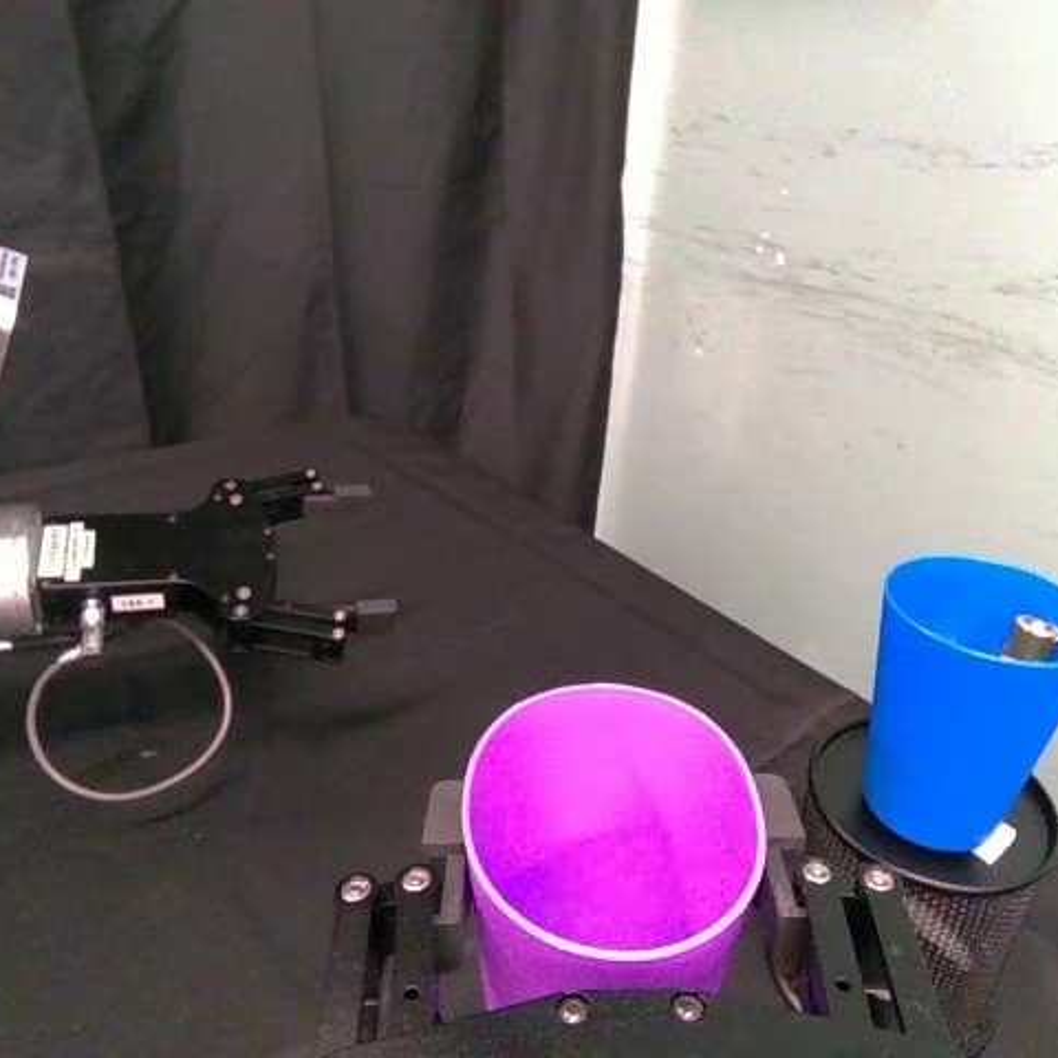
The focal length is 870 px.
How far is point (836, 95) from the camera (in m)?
0.743
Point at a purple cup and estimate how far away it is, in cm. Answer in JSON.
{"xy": [611, 803], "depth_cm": 17.3}
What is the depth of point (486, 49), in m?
0.800
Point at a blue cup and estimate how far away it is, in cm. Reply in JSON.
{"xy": [968, 717], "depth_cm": 24.9}
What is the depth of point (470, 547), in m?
0.666
